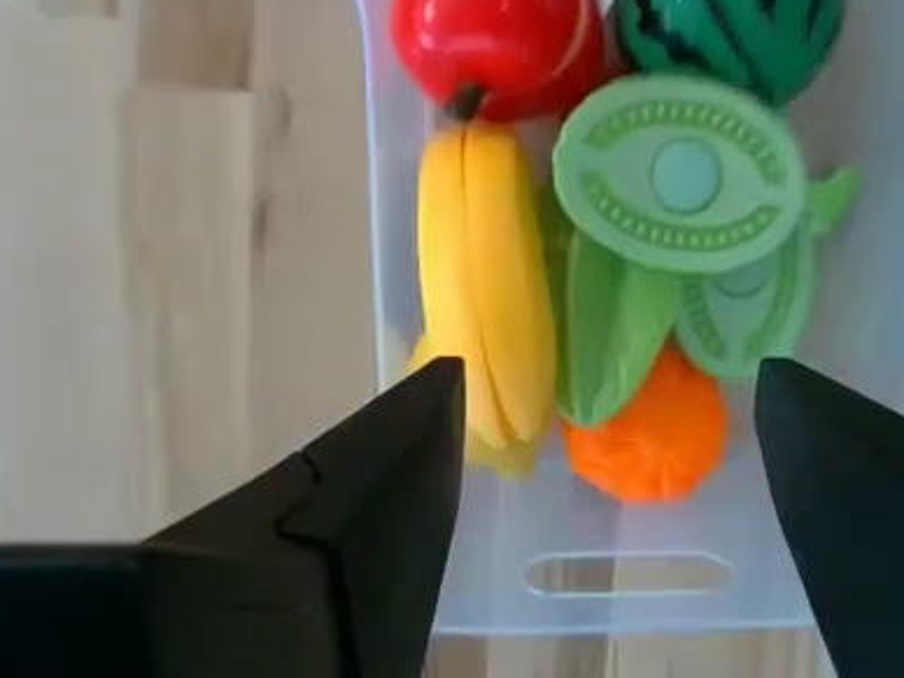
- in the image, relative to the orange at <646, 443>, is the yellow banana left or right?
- Left
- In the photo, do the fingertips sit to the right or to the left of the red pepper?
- Right
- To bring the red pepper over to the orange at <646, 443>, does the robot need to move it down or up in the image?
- Down
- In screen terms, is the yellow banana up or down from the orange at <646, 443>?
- Up
